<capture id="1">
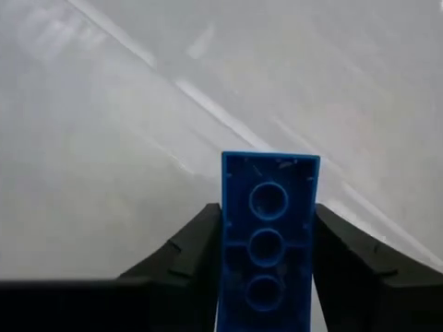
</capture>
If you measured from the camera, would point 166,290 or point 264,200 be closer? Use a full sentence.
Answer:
From the camera's viewpoint, the closer of point 166,290 and point 264,200 is point 166,290.
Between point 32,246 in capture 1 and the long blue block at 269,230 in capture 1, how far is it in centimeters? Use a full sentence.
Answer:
The real-world distance between the long blue block at 269,230 in capture 1 and point 32,246 in capture 1 is approximately 22.8 centimeters.
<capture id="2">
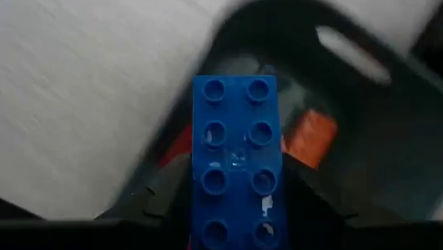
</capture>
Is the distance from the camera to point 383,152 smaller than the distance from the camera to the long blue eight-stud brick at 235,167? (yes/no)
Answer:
No.
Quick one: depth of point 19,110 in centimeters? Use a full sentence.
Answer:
From where the picture was taken, point 19,110 is about 26.2 centimeters away.
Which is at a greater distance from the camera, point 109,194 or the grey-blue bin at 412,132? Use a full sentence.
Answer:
Out of point 109,194 and the grey-blue bin at 412,132, the one further from the camera is point 109,194.
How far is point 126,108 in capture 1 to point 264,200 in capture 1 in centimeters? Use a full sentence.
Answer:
Going straight from point 126,108 in capture 1 to point 264,200 in capture 1 covers 19.5 centimeters.
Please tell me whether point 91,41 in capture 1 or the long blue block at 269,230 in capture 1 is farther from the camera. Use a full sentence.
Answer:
Checking point 91,41 in capture 1 against the long blue block at 269,230 in capture 1, the farther from the camera turns out to be point 91,41 in capture 1.
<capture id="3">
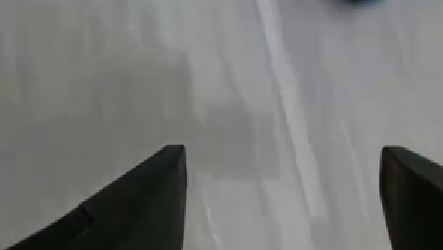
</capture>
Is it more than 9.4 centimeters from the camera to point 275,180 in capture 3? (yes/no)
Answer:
Yes.
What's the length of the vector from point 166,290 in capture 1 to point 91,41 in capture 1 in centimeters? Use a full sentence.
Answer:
Point 166,290 in capture 1 and point 91,41 in capture 1 are 27.2 centimeters apart.
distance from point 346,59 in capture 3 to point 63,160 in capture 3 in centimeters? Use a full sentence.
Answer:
The estimated distance from point 63,160 in capture 3 to point 346,59 in capture 3 is 13.1 centimeters.
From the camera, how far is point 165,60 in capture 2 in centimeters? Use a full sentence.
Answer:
Seen from the camera, point 165,60 in capture 2 lies at a depth of 26.8 centimeters.
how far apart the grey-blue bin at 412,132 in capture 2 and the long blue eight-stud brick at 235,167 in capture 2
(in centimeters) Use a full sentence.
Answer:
The distance separating the grey-blue bin at 412,132 in capture 2 and the long blue eight-stud brick at 235,167 in capture 2 is roughly 19.1 centimeters.
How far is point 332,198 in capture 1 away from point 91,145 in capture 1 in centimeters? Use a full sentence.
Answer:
Point 91,145 in capture 1 lies at a distance from point 332,198 in capture 1 of about 21.9 centimeters.
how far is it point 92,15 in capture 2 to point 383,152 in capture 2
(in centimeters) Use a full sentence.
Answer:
Going straight from point 92,15 in capture 2 to point 383,152 in capture 2 covers 29.7 centimeters.
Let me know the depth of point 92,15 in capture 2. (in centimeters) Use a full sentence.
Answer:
Relative to the camera, point 92,15 in capture 2 sits at a depth of 25.3 centimeters.
